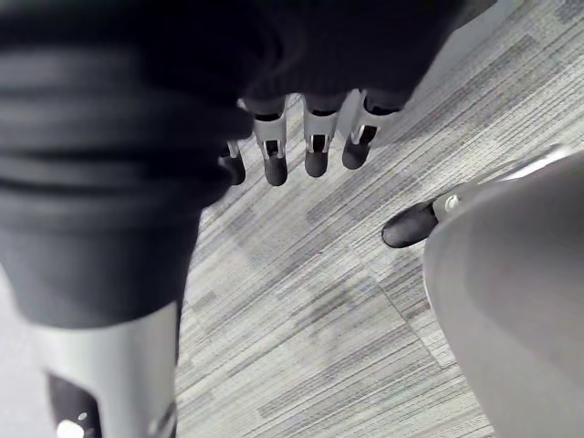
Find the distance between point (127,361) and the camera. Answer in centimeters. -> 6.2 cm
Find the distance between point (272,308) and the camera. Answer in centimeters. -> 68.3 cm
Find the distance between point (304,218) and the camera. Answer in centimeters. -> 63.3 cm
Find the distance between point (315,231) and the camera. Answer in centimeters. -> 62.2 cm
